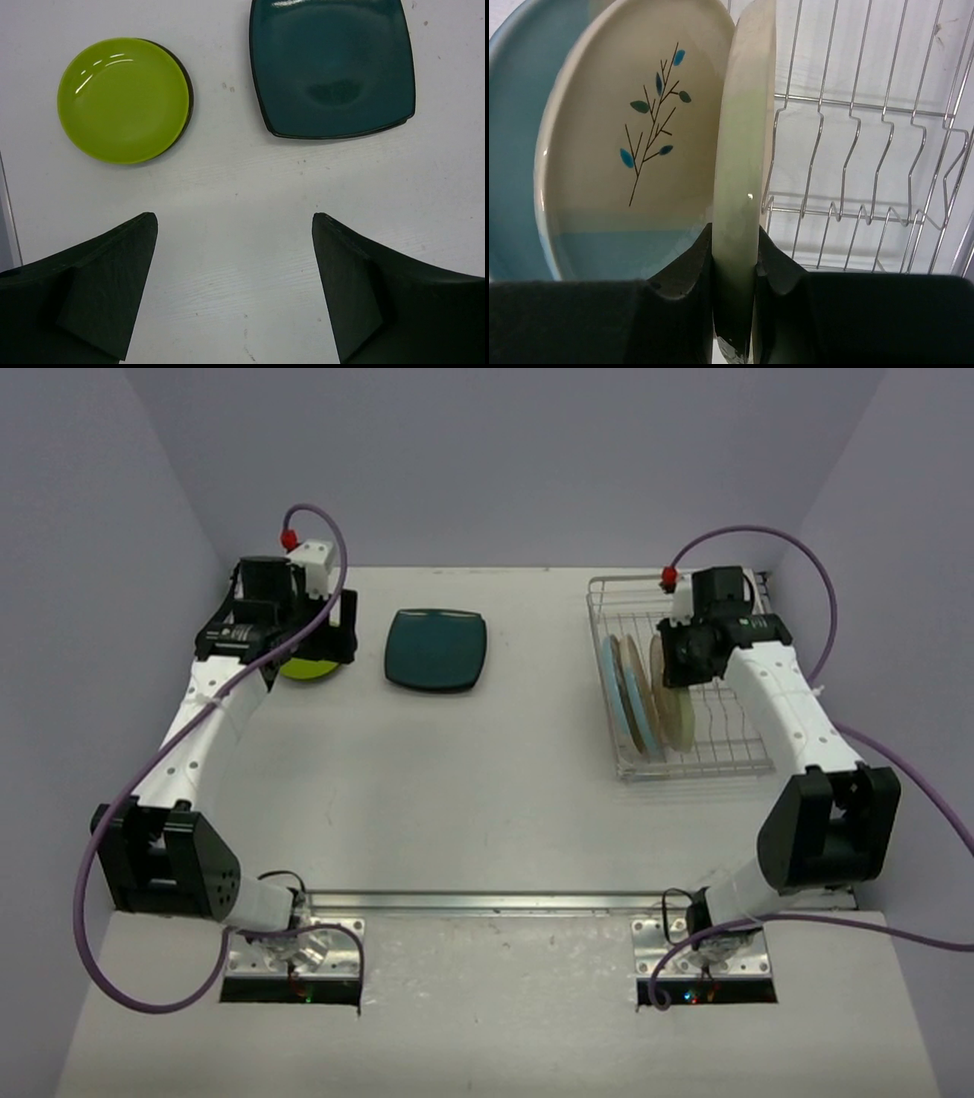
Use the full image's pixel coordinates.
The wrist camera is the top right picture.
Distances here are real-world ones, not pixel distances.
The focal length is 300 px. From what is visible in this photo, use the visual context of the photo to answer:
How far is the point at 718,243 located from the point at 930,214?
32.3 centimetres

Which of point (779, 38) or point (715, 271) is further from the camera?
point (779, 38)

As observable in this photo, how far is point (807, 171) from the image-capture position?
310 mm

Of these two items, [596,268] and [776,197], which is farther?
[776,197]

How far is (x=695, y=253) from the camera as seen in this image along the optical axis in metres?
0.103

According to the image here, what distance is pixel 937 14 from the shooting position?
27.3 cm

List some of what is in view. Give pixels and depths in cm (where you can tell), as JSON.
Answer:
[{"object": "pale blue plate", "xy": [520, 114], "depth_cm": 11.2}, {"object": "cream plate", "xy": [740, 182], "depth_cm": 8.9}, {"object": "rack", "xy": [867, 151], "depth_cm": 30.6}, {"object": "cream-and-light-blue leaf-sprig plate", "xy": [625, 151]}]

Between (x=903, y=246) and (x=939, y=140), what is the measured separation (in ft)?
0.398

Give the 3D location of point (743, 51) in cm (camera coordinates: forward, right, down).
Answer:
(9.5, 0.3, -4.2)

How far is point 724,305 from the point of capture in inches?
3.63

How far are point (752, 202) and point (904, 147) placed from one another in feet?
0.913

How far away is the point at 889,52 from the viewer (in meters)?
0.281

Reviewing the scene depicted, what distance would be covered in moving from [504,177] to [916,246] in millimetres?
375

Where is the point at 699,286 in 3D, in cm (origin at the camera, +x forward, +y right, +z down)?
(7.2, -0.9, 2.5)

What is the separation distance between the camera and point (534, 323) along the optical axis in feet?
0.103

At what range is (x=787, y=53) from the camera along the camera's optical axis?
27.8 cm

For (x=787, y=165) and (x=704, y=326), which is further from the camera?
(x=787, y=165)

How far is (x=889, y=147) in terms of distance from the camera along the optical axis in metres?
0.304
